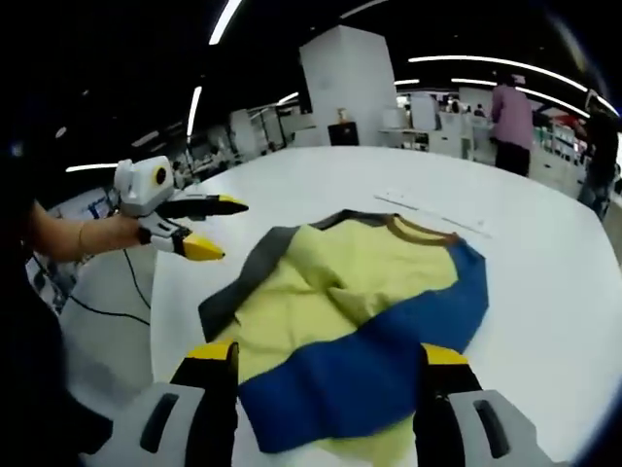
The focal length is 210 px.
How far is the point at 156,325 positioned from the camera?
0.26 metres

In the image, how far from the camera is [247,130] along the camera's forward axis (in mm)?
4669

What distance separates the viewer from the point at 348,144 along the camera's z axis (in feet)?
8.18

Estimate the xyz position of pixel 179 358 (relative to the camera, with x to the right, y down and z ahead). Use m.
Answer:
(-0.193, 0.147, 0.201)

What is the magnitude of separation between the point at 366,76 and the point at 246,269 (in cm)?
322.3

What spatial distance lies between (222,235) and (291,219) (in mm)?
182

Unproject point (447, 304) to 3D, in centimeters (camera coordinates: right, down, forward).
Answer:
(12.6, 5.4, 17.5)

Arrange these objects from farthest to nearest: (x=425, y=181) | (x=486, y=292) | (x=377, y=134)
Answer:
(x=377, y=134) > (x=425, y=181) > (x=486, y=292)

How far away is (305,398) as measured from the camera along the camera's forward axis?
0.14 m

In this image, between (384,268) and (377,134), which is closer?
(384,268)

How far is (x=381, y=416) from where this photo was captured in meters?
0.11

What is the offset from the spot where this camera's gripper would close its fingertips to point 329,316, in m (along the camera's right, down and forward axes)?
(-0.002, 0.020, 0.098)

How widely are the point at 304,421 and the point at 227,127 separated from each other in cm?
599.0

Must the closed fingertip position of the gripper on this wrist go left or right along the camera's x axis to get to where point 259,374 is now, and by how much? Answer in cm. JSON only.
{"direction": "left", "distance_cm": 7.5}

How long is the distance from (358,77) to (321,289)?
3.10 metres

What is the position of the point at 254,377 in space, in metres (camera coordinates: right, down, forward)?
(-0.070, 0.131, 0.173)

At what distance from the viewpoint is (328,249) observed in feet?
0.87

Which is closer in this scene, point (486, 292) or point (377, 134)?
point (486, 292)

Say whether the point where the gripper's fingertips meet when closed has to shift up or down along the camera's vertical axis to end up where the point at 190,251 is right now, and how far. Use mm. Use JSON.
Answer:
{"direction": "up", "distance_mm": 54}

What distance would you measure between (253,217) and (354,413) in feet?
1.62

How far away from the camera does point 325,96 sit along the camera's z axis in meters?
2.53

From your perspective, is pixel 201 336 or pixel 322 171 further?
pixel 322 171

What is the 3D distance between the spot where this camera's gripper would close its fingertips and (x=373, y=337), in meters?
0.06

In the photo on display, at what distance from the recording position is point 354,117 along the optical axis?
7.812ft

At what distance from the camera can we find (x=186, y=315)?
10.50 inches

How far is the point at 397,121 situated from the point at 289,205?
7.668 feet

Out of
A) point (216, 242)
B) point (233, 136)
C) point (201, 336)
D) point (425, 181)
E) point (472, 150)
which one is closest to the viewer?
point (201, 336)
